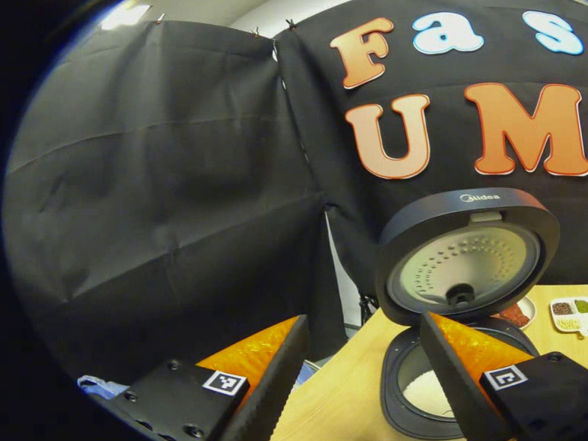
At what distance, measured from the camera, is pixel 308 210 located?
999 millimetres

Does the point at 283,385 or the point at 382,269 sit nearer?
the point at 283,385

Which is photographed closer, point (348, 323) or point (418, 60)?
point (418, 60)

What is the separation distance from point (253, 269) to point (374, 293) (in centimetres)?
68.8

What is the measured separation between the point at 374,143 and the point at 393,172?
5.54 inches

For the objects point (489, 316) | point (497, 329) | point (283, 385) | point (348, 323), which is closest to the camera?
point (283, 385)

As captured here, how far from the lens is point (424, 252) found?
22.9cm

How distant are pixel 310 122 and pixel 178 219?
0.71m

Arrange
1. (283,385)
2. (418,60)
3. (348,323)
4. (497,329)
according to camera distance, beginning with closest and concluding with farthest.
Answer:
(283,385)
(497,329)
(418,60)
(348,323)

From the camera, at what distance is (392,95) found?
2.149ft

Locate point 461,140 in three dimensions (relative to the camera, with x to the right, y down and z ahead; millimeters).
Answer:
(463, -270, 526)

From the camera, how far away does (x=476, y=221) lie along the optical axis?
16.7cm

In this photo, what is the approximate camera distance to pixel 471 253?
21.1cm

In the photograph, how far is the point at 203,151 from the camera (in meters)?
0.68

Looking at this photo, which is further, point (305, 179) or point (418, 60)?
point (305, 179)

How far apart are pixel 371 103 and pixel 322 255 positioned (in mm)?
776

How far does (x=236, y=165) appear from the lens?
0.77 metres

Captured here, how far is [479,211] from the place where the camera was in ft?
0.52

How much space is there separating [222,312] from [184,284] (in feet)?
0.61

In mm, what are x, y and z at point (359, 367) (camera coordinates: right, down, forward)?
(126, 391, 442)

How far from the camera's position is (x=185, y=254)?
0.60 metres

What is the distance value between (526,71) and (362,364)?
0.98 m

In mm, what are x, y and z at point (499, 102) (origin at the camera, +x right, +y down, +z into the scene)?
(519, -374, 387)
